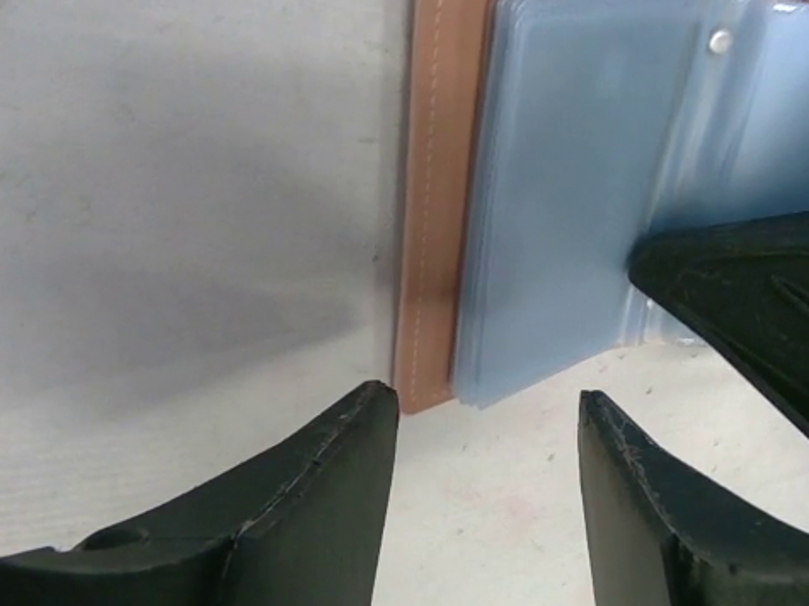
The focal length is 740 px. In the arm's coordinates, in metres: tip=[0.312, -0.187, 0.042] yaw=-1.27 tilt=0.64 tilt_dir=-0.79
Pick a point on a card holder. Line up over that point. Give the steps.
Card holder: pixel (690, 109)
Spot straight below the gripper: (408, 321)
Gap right in the image ~ 0.079 m
Gap up in the image ~ 0.037 m
Image right, in the arm's axes = (cos(yaw), sin(yaw)) = (cos(-1.27), sin(-1.27)) = (0.296, -0.955)
Image up, in the arm's axes = (-sin(yaw), cos(yaw)) = (0.955, 0.296)
Move = gap right * image right + gap up * image up = 0.079 * (0.296, -0.955) + 0.037 * (0.955, 0.296) = (0.059, -0.064) m
Target = tip + move = (0.312, -0.187) + (0.059, -0.064) = (0.371, -0.251) m
Length of the move = sqrt(0.059**2 + (-0.064)**2) = 0.087 m
Lined up before moving (within 0.02 m)? 0.087 >= 0.02, so no
